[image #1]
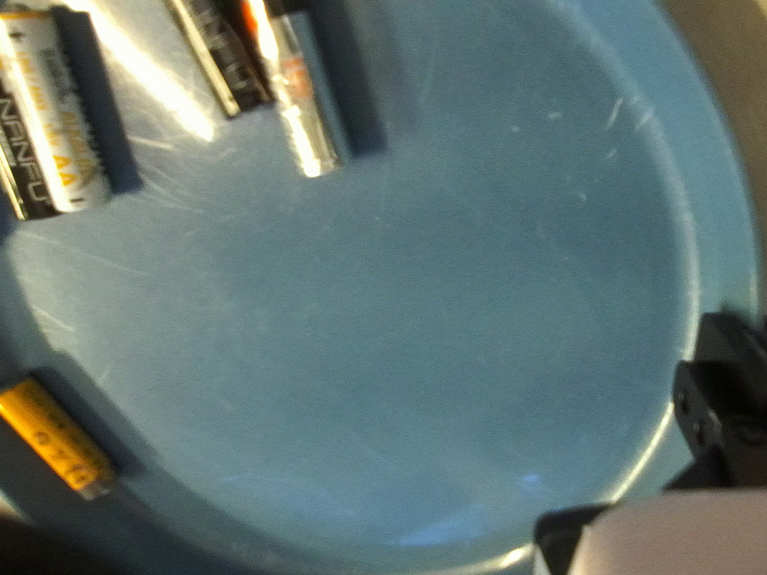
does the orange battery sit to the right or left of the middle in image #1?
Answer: Left
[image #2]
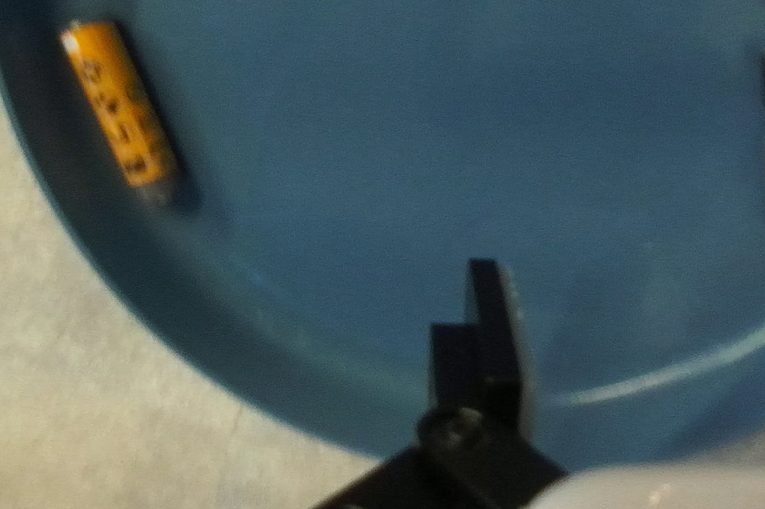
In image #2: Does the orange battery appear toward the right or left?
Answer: Left
